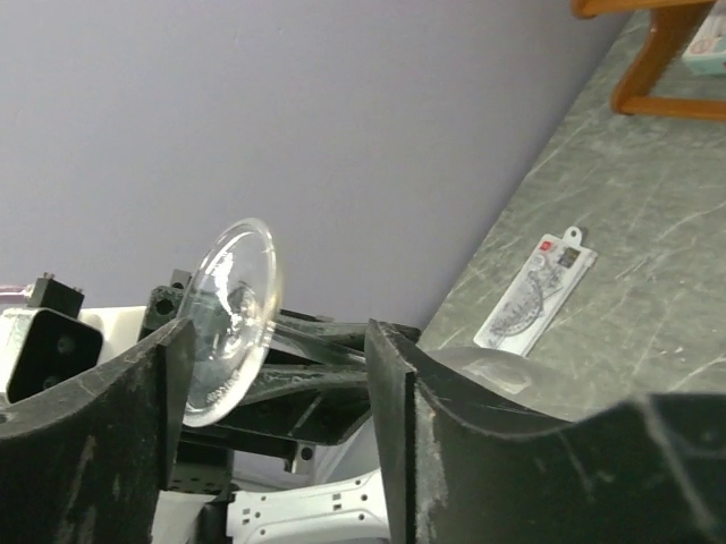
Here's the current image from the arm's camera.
Query: Determine the length of the small white tag at pixel <559, 261>. No need to be exact.
Result: 18 centimetres
Query: What's the depth to the rack at pixel <635, 87>? No need to be exact.
Result: 60 centimetres
